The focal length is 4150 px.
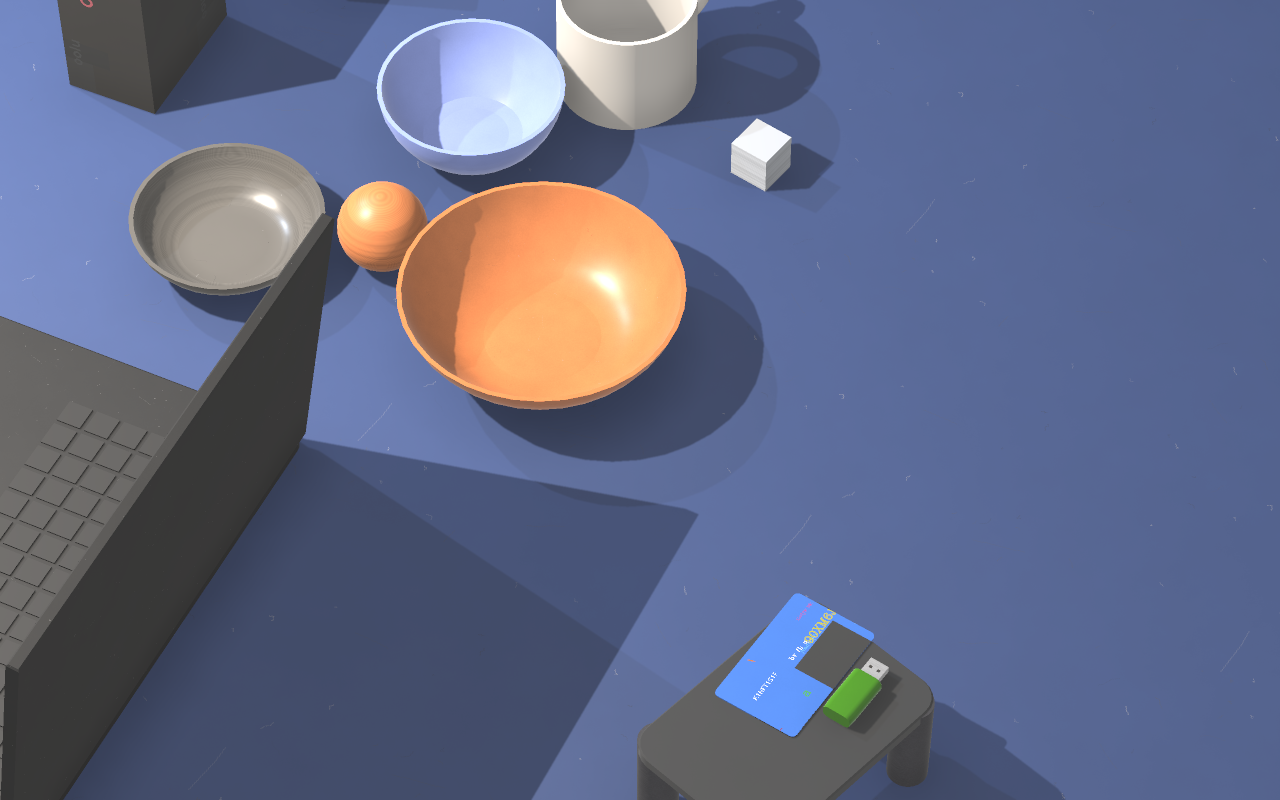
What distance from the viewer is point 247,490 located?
2443 mm

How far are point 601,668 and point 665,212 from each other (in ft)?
1.176

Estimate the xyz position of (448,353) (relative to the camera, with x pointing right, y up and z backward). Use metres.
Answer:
(-0.118, 0.029, -2.551)

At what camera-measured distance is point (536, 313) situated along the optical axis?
2.585 metres

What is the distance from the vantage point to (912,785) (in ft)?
7.763

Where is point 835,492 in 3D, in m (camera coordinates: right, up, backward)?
(0.118, -0.056, -2.501)

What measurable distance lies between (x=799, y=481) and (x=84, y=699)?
1.537 ft

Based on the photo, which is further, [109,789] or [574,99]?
[574,99]

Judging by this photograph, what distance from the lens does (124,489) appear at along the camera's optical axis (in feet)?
8.151

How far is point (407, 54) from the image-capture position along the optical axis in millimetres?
2675

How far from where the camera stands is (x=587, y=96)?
8.779 feet

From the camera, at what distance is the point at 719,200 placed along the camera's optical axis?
2.651 m

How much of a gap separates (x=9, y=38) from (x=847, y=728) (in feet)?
2.636

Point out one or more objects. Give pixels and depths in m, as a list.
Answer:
- USB stick (855, 693): 2.313 m
- bowl (471, 95): 2.700 m

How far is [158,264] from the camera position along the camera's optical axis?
2.592m

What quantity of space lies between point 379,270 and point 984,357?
14.99 inches

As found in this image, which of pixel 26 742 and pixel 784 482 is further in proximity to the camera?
pixel 784 482

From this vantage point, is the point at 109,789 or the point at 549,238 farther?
the point at 549,238
